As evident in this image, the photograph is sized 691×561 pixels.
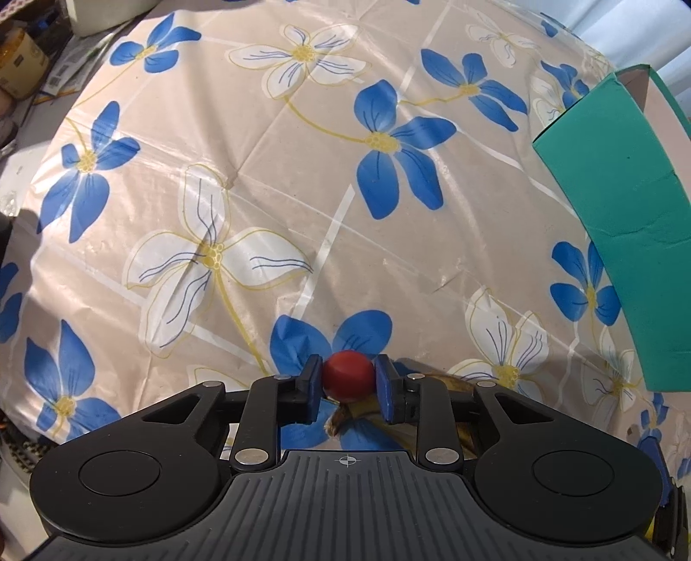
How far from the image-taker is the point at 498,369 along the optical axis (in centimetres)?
18.8

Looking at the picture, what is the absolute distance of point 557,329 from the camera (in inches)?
7.88

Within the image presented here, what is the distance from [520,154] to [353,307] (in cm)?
18.7

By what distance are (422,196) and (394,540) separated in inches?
7.58

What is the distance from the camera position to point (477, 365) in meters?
0.186

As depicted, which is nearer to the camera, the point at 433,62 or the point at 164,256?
the point at 164,256

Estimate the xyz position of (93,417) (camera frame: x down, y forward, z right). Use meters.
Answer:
(0.085, 0.147, -0.162)

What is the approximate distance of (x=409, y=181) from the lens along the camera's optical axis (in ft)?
0.658

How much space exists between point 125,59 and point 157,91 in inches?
3.18

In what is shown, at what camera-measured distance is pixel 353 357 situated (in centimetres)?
14.8

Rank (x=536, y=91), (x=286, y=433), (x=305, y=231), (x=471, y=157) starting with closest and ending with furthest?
(x=286, y=433) < (x=305, y=231) < (x=471, y=157) < (x=536, y=91)

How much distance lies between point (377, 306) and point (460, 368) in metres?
0.065

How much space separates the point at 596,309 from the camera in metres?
0.210

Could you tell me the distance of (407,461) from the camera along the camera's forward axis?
0.060 meters

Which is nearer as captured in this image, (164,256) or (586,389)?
(164,256)

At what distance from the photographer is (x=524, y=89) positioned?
0.240 meters

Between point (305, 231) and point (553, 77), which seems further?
point (553, 77)

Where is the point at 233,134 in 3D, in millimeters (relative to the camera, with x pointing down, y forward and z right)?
(-100, 189, -75)

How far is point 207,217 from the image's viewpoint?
0.178 meters

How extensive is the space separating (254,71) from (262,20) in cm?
7.7

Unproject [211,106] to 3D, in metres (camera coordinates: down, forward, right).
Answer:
(-0.128, 0.191, -0.096)

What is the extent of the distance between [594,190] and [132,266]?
0.334 meters

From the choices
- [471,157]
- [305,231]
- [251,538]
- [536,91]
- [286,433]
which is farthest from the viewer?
[536,91]
